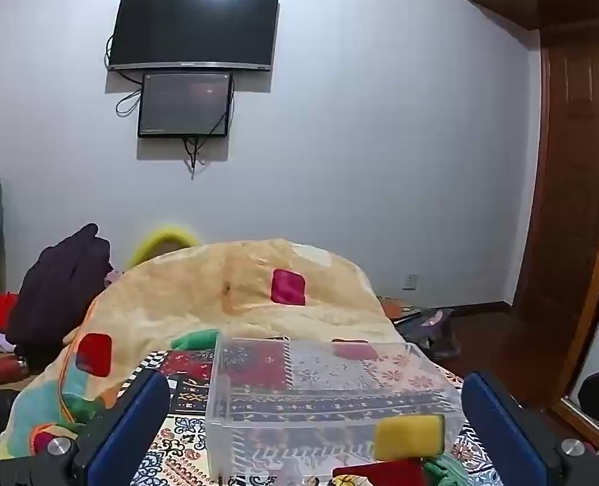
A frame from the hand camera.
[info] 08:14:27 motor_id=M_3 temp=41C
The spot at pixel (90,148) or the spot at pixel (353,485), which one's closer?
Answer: spot at pixel (353,485)
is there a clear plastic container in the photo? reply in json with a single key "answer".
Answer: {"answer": "yes"}
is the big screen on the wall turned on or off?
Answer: it looks turned off, since the screen is dark.
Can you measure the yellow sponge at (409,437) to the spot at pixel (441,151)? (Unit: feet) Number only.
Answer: 6.0
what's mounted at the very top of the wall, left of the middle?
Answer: it's a flat black tv screen.
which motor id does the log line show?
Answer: M_3
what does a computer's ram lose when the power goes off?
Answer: the data stored in it
